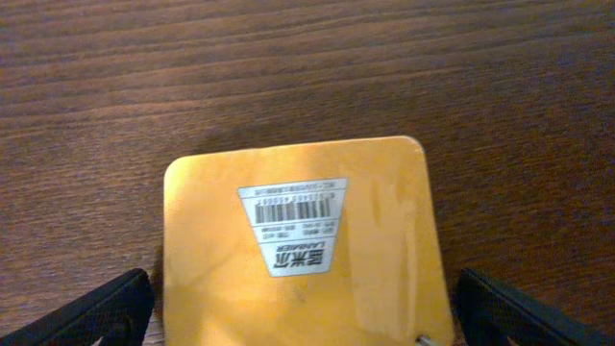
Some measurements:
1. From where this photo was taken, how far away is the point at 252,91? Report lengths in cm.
The range from the camera to the point at 252,91 is 11.3 centimetres.
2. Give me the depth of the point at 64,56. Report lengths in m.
From the lens, the point at 64,56 is about 0.116 metres away.
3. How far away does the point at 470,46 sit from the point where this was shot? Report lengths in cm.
The distance between the lens and the point at 470,46 is 11.5 centimetres.
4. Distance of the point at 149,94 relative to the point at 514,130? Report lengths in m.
The segment joining the point at 514,130 and the point at 149,94 has a length of 0.131 metres.
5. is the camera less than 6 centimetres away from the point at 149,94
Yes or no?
no
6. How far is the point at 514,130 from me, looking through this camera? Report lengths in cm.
Seen from the camera, the point at 514,130 lies at a depth of 10.9 centimetres.
